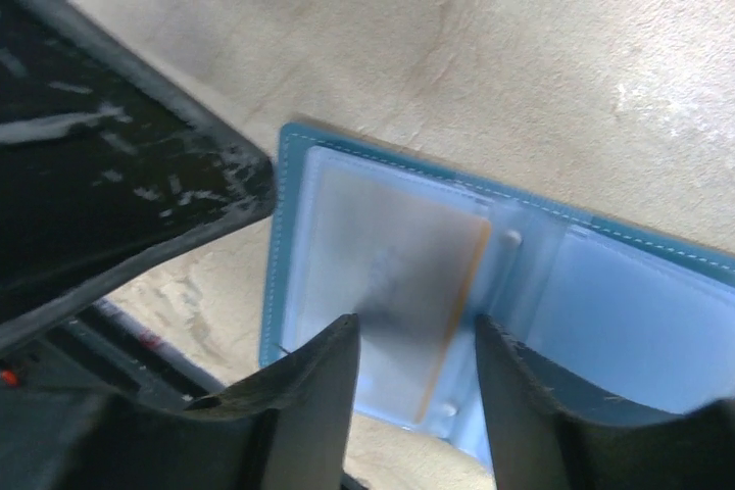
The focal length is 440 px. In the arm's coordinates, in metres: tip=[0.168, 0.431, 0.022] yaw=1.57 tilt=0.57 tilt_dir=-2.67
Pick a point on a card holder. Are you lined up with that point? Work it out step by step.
Card holder: at (418, 247)
Spot straight below the gripper: (422, 320)
Gap right in the image ≈ -0.001 m
Gap up in the image ≈ 0.027 m
Image right, in the arm's axes = (cos(yaw), sin(yaw)) = (cos(1.57), sin(1.57)) = (0.001, 1.000)
Image up, in the arm's axes = (-sin(yaw), cos(yaw)) = (-1.000, 0.001)
Move = gap right * image right + gap up * image up = -0.001 * (0.001, 1.000) + 0.027 * (-1.000, 0.001) = (-0.027, -0.001) m
Target = tip + move = (0.168, 0.431) + (-0.027, -0.001) = (0.141, 0.430) m
Distance to move = sqrt((-0.027)^2 + (-0.001)^2) = 0.027 m
Lined up (within 0.02 m)? 0.027 >= 0.02, so no
